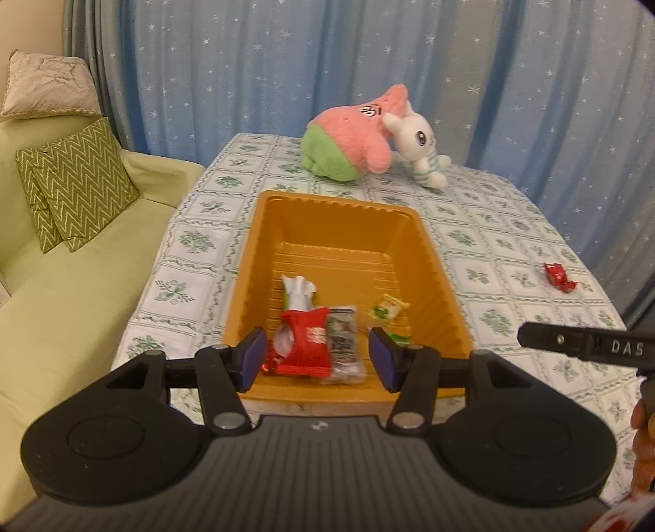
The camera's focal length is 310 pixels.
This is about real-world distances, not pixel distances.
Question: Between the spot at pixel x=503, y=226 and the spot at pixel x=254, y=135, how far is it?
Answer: around 62.8 cm

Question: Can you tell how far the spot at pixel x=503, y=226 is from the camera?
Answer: around 54.1 cm

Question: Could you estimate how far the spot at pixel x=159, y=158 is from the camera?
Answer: around 96.8 cm

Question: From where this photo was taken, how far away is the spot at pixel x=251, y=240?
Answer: around 31.1 cm

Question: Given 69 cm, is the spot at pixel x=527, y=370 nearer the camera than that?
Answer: yep

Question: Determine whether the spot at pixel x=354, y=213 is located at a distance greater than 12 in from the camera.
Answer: yep

